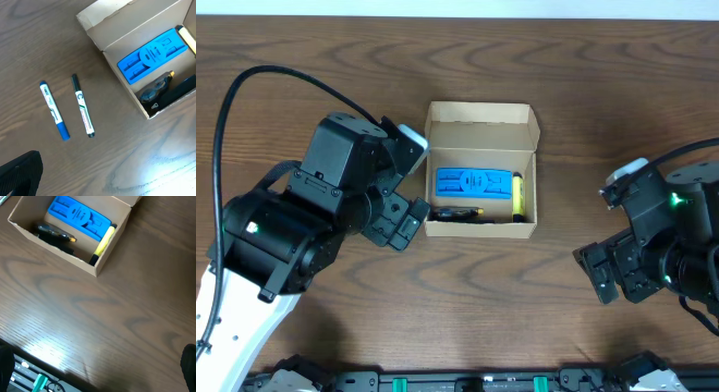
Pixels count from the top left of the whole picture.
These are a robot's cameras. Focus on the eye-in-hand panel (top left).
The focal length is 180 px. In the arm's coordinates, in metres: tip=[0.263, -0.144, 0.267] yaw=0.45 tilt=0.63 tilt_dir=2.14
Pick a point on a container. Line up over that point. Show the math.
Container: at (125, 21)
Spot straight below the gripper: (132, 136)
Gap right in the image ≈ -0.011 m
Gap up in the image ≈ 0.211 m
Image right, in the arm's axes = (cos(yaw), sin(yaw)) = (cos(0.45), sin(0.45)) = (0.900, 0.435)
Image up, in the arm's axes = (-sin(yaw), cos(yaw)) = (-0.435, 0.900)
Move = gap right × image right + gap up × image up = -0.011 × (0.900, 0.435) + 0.211 × (-0.435, 0.900) = (-0.102, 0.185) m
Goal = tip + move = (0.263, -0.144) + (-0.102, 0.185) = (0.161, 0.041) m
Distance to move = √((-0.102)² + 0.185²) = 0.211 m
Lined up before the move (within 0.02 m)? 0.211 ≥ 0.02, so no
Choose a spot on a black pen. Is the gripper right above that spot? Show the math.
Black pen: at (83, 104)
Spot straight below the gripper: (132, 136)
Gap right in the image ≈ -0.103 m
Gap up in the image ≈ 0.064 m
Image right, in the arm's axes = (cos(yaw), sin(yaw)) = (cos(0.45), sin(0.45)) = (0.900, 0.435)
Image up, in the arm's axes = (-sin(yaw), cos(yaw)) = (-0.435, 0.900)
Move = gap right × image right + gap up × image up = -0.103 × (0.900, 0.435) + 0.064 × (-0.435, 0.900) = (-0.121, 0.013) m
Goal = tip + move = (0.263, -0.144) + (-0.121, 0.013) = (0.142, -0.131) m
Distance to move = √((-0.121)² + 0.013²) = 0.122 m
Lined up (within 0.02 m)? 0.122 ≥ 0.02, so no
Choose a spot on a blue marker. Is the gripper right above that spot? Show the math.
Blue marker: at (54, 110)
Spot straight below the gripper: (132, 136)
Gap right in the image ≈ -0.167 m
Gap up in the image ≈ 0.053 m
Image right, in the arm's axes = (cos(yaw), sin(yaw)) = (cos(0.45), sin(0.45)) = (0.900, 0.435)
Image up, in the arm's axes = (-sin(yaw), cos(yaw)) = (-0.435, 0.900)
Move = gap right × image right + gap up × image up = -0.167 × (0.900, 0.435) + 0.053 × (-0.435, 0.900) = (-0.173, -0.025) m
Goal = tip + move = (0.263, -0.144) + (-0.173, -0.025) = (0.090, -0.169) m
Distance to move = √((-0.173)² + (-0.025)²) = 0.175 m
Lined up (within 0.02 m)? 0.175 ≥ 0.02, so no
